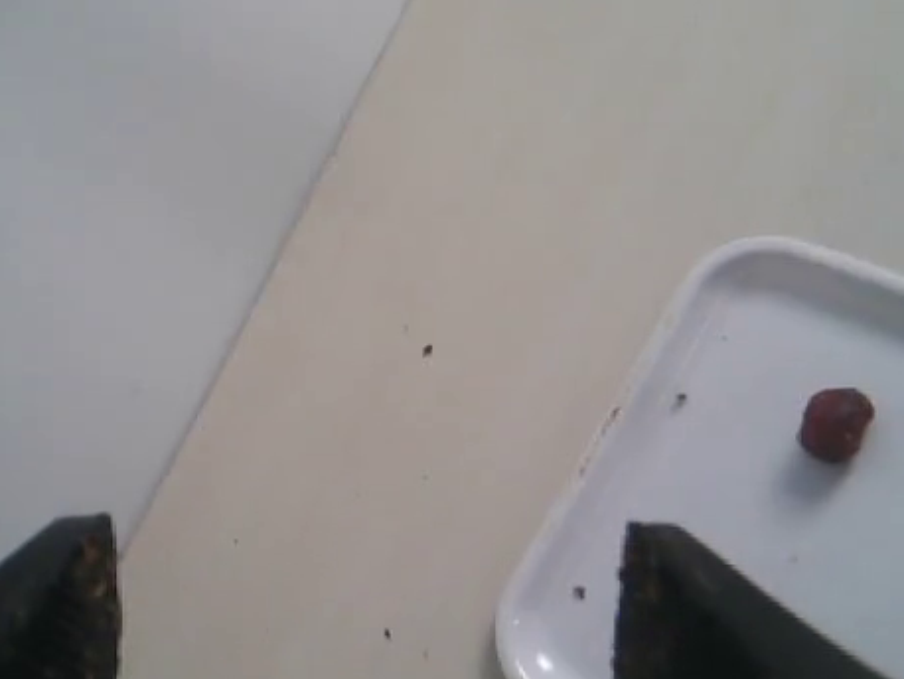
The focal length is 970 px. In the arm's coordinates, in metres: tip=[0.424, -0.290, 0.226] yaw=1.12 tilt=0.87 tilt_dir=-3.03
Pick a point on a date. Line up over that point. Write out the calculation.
Date: pixel (833, 423)
Going straight down, the gripper lands at: (779, 646)
Error right in the image ≈ 0.029 m
Error up in the image ≈ 0.067 m
Image right, in the arm's axes = (cos(yaw), sin(yaw)) = (cos(1.12), sin(1.12)) = (0.436, 0.900)
Image up, in the arm's axes = (-sin(yaw), cos(yaw)) = (-0.900, 0.436)
Move = error right × image right + error up × image up = 0.029 × (0.436, 0.900) + 0.067 × (-0.900, 0.436) = (-0.048, 0.055) m
Target = tip + move = (0.424, -0.290) + (-0.048, 0.055) = (0.376, -0.235) m
Length of the move = √((-0.048)² + 0.055²) = 0.073 m
Already lined up (within 0.02 m)? 0.073 ≥ 0.02, so no
